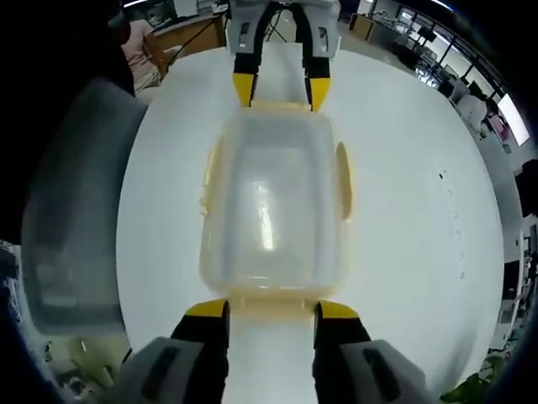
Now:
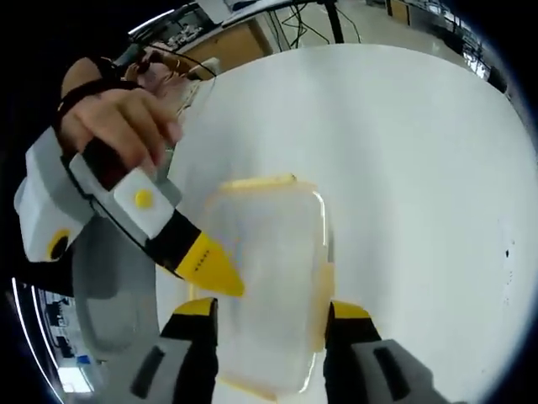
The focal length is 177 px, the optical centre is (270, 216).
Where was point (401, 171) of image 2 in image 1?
[345, 114]
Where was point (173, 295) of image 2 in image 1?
[141, 225]
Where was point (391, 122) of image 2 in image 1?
[337, 90]
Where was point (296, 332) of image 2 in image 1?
[288, 222]
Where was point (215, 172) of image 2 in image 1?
[198, 110]
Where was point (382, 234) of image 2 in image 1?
[338, 145]
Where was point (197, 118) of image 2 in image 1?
[177, 79]
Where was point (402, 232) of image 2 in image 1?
[352, 146]
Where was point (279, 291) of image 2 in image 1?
[266, 185]
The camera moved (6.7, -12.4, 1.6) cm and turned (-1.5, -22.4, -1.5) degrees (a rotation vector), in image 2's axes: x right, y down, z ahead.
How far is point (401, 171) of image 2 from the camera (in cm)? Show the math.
Match in image 1: (345, 114)
Lens distortion: too large to triangulate
Depth by eye ≈ 16.0 cm
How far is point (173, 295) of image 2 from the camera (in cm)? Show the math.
Match in image 1: (141, 225)
Lens distortion: too large to triangulate
Depth by eye ≈ 23.2 cm
